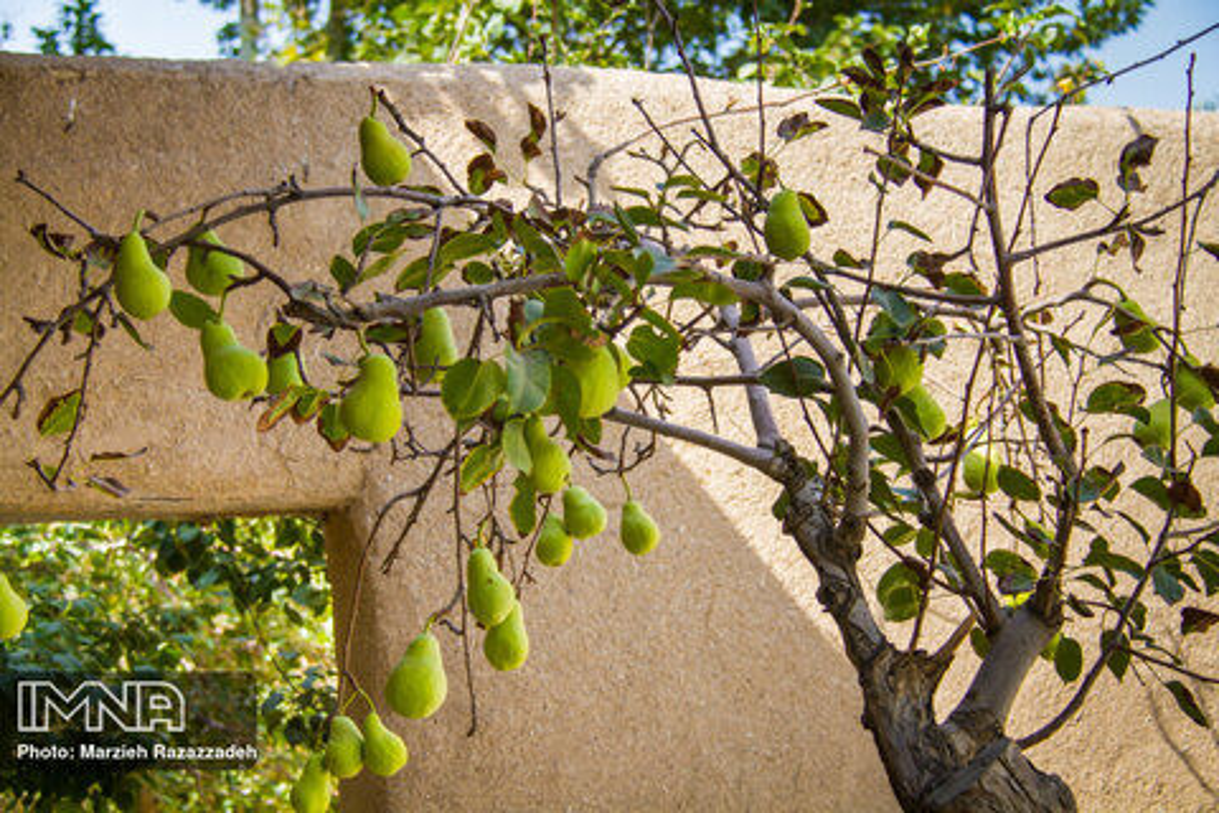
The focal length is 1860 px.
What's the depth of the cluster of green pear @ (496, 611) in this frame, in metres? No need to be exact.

From where the picture was taken, the cluster of green pear @ (496, 611) is about 2.02 metres away.

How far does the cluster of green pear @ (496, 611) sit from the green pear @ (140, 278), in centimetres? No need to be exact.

The vector from the green pear @ (140, 278) to the cluster of green pear @ (496, 611) has a length of 52 centimetres.

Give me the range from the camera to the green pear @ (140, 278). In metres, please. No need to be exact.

Relative to the camera, the green pear @ (140, 278) sits at a depth of 1.87 metres.

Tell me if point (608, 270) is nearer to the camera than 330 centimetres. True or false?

true

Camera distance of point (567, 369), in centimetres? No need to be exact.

In this image, the depth of point (567, 369) is roughly 183 centimetres.

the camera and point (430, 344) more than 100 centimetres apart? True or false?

true

